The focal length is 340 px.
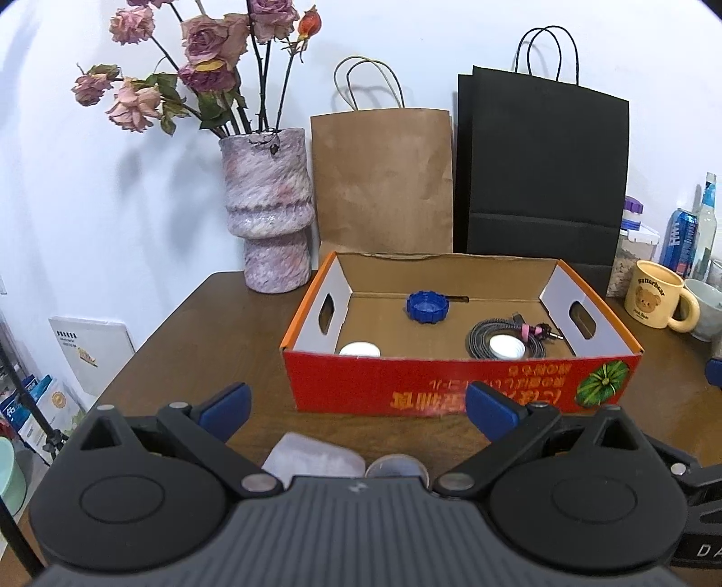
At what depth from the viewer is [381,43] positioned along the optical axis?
408 mm

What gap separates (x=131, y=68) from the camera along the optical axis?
42.4 centimetres

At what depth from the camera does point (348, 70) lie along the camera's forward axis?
17.05 inches

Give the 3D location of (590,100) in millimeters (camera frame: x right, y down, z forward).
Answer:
(318, -276, 318)

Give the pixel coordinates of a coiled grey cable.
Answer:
[533, 339]

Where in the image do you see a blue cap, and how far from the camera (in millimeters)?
(428, 307), 415 millimeters

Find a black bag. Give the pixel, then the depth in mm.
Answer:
[542,172], 380 mm

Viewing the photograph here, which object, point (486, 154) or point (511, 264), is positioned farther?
point (511, 264)

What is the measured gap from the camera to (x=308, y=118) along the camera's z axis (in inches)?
18.80

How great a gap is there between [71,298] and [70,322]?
95 millimetres

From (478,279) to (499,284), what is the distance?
0.03m

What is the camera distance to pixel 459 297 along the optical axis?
1.534 ft

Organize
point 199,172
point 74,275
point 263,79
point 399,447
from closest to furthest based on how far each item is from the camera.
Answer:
point 399,447, point 263,79, point 199,172, point 74,275

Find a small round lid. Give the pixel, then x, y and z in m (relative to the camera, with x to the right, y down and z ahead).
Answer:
(396, 468), at (0.026, 0.116, 0.215)

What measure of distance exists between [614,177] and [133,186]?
859 mm

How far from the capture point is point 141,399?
30.0cm

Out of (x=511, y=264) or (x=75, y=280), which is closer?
(x=511, y=264)

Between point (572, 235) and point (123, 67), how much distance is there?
86.6 centimetres

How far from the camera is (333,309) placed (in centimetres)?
39.6

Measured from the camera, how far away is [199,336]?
1.339ft

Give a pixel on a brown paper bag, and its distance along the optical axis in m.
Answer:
[384,181], 0.456 m

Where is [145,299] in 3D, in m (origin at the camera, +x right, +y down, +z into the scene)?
(-0.504, -0.006, 0.681)
